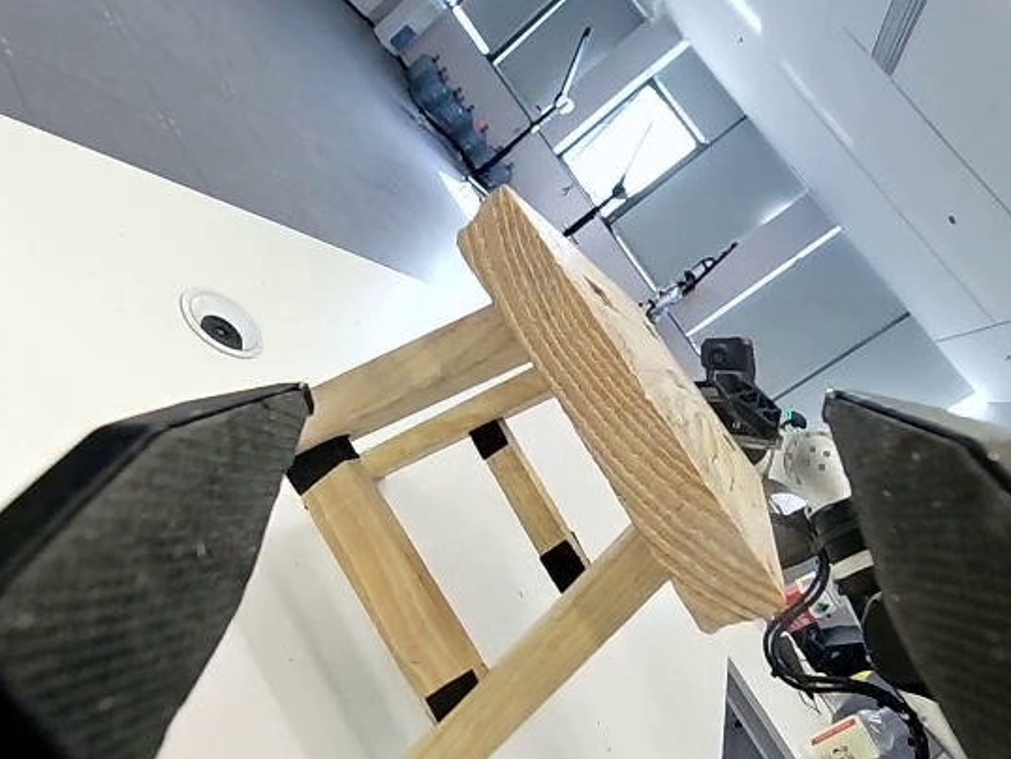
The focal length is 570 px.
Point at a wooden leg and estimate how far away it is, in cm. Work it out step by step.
Location: (624, 579)
Edges: (502, 660), (543, 701)
Span in the image = sqrt((543 - 502)^2 + (701 - 660)^2) = 58 px
True span ≈ 2.0 cm
Depth = focal length * true span / span in the image = 570 * 2.0 / 58 = 19.7 cm
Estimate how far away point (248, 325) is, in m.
0.426
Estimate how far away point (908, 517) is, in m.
0.078
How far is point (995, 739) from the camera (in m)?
0.068
